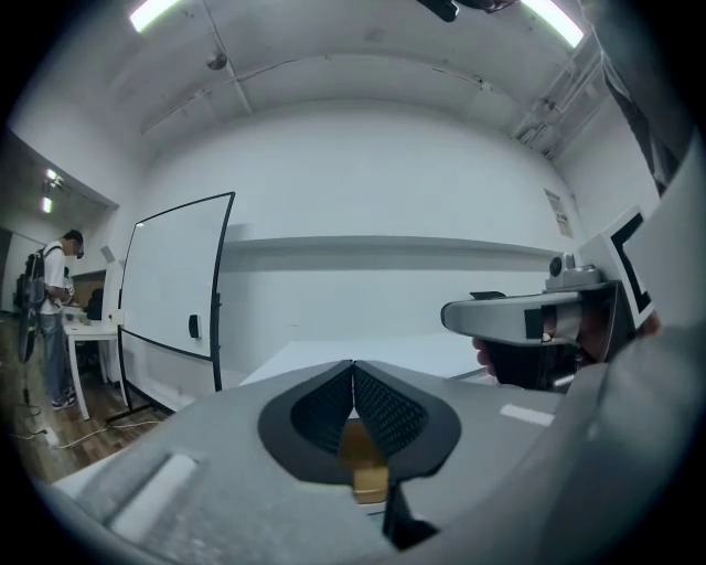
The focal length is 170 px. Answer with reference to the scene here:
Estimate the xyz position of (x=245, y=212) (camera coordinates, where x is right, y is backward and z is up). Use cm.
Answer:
(-71.8, -94.4, 45.3)

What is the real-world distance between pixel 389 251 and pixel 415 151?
856mm

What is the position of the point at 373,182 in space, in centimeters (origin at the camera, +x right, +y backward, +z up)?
(12.7, -99.4, 64.3)

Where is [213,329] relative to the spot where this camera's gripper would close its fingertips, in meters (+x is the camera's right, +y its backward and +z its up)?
(-0.686, -0.538, -0.182)

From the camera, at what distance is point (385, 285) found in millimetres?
1009

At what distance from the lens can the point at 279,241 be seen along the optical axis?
94.7 centimetres

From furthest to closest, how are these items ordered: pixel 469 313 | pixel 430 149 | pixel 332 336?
pixel 430 149 → pixel 332 336 → pixel 469 313

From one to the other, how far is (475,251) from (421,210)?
527 millimetres

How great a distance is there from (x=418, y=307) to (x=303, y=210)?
0.92m

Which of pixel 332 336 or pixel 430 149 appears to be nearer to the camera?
pixel 332 336

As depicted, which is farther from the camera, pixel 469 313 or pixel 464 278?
pixel 464 278

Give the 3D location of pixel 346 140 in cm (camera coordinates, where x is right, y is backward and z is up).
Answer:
(-5.5, -107.2, 109.3)

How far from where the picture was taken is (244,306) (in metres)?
0.98

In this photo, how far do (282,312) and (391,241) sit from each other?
797 mm

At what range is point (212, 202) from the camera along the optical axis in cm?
75.9

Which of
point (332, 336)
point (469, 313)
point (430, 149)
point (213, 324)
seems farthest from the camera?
point (430, 149)

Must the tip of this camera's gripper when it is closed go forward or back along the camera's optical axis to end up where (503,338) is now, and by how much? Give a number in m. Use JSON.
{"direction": "back", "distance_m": 0.020}

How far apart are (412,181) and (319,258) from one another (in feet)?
2.68

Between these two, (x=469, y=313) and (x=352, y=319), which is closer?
(x=469, y=313)

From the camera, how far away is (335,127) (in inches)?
43.52

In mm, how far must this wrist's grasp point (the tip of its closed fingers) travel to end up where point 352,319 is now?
885

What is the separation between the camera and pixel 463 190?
3.312 ft

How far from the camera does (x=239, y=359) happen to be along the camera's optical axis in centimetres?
91.9

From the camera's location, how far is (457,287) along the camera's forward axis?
1008 mm

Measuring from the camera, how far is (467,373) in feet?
0.56

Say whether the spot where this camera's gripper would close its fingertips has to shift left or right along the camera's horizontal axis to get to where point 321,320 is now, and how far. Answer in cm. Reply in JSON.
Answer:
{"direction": "left", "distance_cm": 20.3}

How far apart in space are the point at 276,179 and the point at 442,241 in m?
1.19
